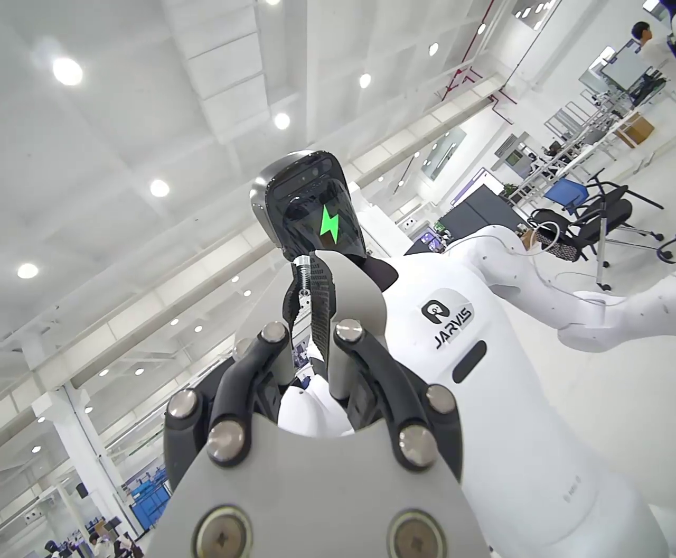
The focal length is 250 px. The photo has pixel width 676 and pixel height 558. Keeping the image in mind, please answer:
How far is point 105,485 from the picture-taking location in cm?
356.4

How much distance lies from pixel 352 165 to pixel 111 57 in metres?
3.373

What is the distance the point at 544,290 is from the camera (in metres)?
0.452

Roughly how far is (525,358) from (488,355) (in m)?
0.082

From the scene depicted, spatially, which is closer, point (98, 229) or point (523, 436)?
point (523, 436)

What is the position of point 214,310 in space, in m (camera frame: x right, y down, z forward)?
(-2.176, 0.786, 5.059)

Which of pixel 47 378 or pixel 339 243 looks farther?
pixel 47 378

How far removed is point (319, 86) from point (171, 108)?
176.5 cm

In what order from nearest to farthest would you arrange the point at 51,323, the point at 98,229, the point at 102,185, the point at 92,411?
the point at 102,185 → the point at 98,229 → the point at 51,323 → the point at 92,411

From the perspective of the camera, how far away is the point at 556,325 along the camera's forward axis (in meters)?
0.477

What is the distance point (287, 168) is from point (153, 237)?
12.581 feet

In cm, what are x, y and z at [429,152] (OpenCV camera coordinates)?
(243.6, -272.4, 571.2)

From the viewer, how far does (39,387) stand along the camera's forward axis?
3.355m

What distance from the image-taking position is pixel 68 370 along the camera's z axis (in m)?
3.442

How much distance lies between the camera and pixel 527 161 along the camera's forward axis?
175.71 inches

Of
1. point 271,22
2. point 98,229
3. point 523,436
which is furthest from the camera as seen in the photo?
point 98,229

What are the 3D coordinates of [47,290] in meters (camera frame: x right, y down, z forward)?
(-3.450, 0.242, 3.051)

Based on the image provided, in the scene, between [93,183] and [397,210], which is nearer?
[93,183]

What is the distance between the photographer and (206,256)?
4018mm

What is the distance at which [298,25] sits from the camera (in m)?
2.465

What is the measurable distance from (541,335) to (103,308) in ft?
17.831

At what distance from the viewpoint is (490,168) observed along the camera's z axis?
5112 mm

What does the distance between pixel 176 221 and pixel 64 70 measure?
1922mm
